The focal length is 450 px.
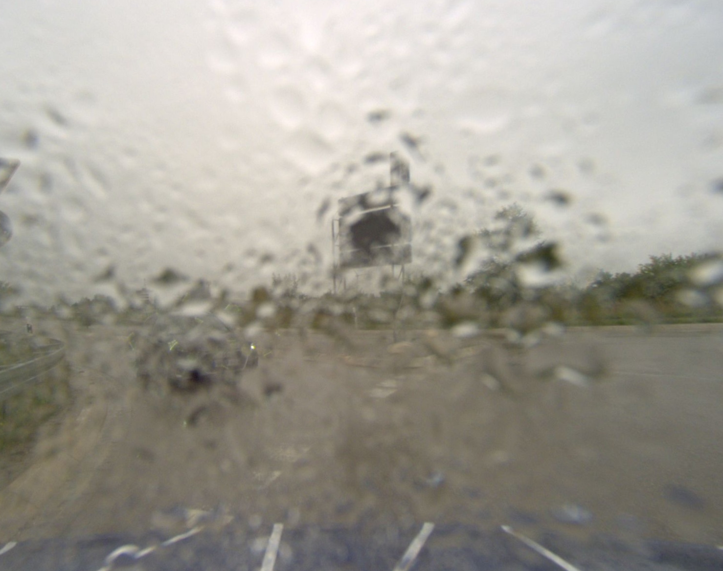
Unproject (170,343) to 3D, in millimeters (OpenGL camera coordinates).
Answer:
(-3893, -1165, -8408)

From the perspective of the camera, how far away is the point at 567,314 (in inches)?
932

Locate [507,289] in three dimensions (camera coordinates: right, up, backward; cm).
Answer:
(888, -31, -3092)

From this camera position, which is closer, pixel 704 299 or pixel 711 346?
pixel 711 346

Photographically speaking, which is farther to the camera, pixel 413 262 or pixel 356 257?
pixel 356 257

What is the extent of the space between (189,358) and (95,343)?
1431 cm

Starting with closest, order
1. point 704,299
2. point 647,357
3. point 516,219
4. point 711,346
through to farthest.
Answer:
point 647,357
point 711,346
point 516,219
point 704,299

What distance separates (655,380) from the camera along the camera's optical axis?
8.51 meters

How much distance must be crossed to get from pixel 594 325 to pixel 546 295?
10.8m

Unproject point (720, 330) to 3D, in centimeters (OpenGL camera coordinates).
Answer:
(1214, -160, -1815)

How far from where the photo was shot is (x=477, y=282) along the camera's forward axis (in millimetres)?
26973

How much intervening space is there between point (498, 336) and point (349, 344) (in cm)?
793

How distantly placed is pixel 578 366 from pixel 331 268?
634cm

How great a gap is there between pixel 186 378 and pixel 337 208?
7515 mm

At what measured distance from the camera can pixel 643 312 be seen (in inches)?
916

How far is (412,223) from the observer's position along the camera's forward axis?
40.3 feet

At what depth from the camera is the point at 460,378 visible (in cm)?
920

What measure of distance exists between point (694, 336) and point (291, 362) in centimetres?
1510

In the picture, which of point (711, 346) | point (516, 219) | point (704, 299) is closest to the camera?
point (711, 346)

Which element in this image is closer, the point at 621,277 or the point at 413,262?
the point at 413,262

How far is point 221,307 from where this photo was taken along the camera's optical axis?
34214 mm

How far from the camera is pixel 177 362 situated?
766 cm

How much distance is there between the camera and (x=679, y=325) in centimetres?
1872
